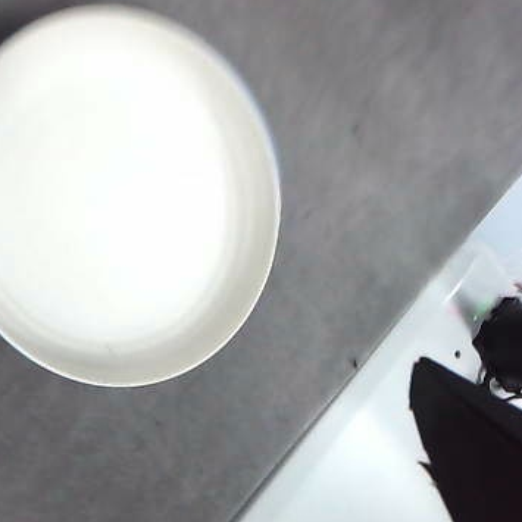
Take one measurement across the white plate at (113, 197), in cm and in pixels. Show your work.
Physical size ~ 20.9 cm
Edges: (109, 6), (109, 385)
Size in the image = 385 - 6 = 379 px
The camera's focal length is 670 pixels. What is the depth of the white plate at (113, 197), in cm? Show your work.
Depth = focal length * physical size / size in the image = 670 * 20.9 / 379 = 36.9 cm
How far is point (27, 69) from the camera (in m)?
0.357
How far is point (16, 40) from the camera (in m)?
0.345
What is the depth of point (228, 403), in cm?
42.6
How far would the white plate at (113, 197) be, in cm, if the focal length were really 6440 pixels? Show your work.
Depth = focal length * physical size / size in the image = 6440 * 20.9 / 379 = 355.1 cm
